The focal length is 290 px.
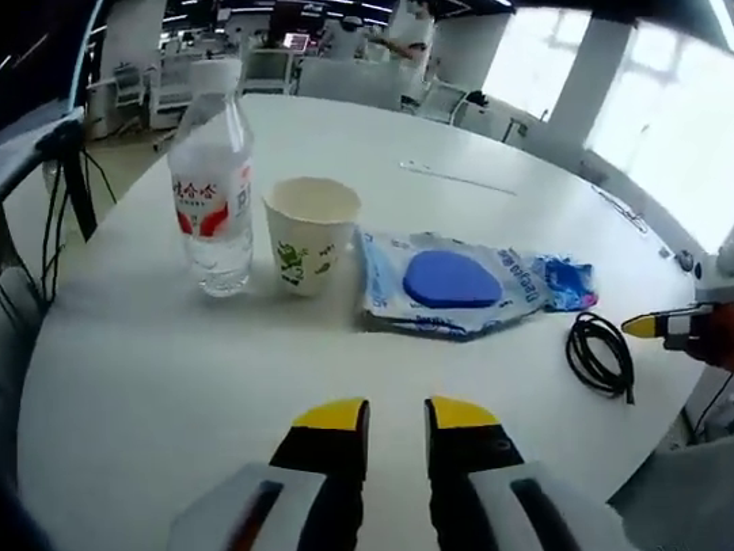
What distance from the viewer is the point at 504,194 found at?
548mm

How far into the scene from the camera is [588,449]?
6.42 inches

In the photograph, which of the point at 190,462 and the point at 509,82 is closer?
the point at 190,462

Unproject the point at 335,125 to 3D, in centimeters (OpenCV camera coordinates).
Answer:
(-8.5, -37.0, 64.3)

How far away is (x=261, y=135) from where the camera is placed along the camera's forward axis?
0.51 metres

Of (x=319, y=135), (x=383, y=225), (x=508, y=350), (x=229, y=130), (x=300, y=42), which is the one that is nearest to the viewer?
(x=229, y=130)

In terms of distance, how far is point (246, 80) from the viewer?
2.02 m

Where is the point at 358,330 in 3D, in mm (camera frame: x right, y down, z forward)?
(-7, 44, 227)

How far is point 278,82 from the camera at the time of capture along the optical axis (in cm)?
209.1

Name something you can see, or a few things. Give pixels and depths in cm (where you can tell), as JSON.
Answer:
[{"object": "wipes packet", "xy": [437, 280], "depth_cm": 27.2}, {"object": "water bottle", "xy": [212, 187]}, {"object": "paper cup", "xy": [308, 232], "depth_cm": 18.8}]

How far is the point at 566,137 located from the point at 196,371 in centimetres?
355.8

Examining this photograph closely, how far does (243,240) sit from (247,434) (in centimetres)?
13.3

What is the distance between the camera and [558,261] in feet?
1.07

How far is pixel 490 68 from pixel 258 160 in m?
4.95

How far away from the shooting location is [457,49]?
4197 mm

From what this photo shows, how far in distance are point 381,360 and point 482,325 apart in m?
0.10

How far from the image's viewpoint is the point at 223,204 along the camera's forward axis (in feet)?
0.53

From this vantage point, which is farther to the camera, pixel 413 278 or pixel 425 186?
pixel 425 186
